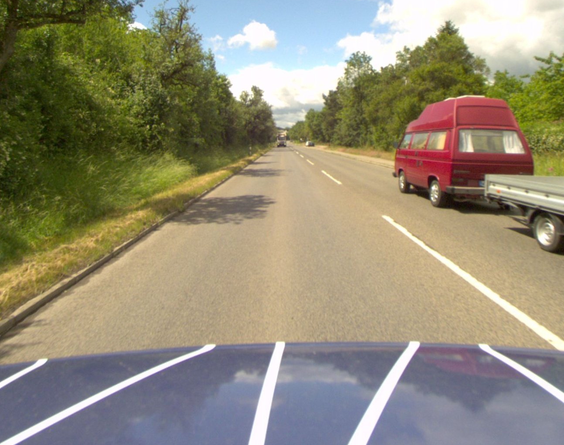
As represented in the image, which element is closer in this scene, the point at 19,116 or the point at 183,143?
the point at 19,116

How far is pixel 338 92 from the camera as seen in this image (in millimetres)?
69032

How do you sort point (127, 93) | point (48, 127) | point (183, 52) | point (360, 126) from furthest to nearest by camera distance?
point (360, 126), point (127, 93), point (183, 52), point (48, 127)

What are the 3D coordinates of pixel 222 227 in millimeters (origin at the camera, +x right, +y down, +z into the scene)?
(-1166, 68, 7920)

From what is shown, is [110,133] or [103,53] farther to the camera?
[103,53]

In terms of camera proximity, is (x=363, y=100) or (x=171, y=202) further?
(x=363, y=100)

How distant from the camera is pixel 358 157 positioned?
119ft

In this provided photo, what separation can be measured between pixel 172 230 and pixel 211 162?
16.6m

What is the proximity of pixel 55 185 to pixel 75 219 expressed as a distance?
2894mm

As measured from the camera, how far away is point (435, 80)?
104 feet

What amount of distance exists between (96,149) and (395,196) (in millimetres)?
10933

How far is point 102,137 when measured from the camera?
1475 centimetres

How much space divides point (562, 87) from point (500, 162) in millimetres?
16933

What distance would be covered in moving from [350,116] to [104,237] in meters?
52.5

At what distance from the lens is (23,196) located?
9.10 meters

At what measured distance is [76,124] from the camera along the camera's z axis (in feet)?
44.7

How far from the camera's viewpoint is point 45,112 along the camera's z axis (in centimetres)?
1117

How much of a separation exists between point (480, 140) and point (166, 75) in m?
15.7

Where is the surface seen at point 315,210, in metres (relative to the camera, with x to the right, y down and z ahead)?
(0.80, -0.31, 9.47)

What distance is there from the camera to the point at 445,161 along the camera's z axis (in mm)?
8269

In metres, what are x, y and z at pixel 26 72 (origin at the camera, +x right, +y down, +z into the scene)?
(-5.99, -3.50, 8.78)

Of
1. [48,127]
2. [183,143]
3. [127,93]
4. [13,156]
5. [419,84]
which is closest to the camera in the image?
[13,156]

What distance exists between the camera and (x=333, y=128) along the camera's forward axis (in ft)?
228
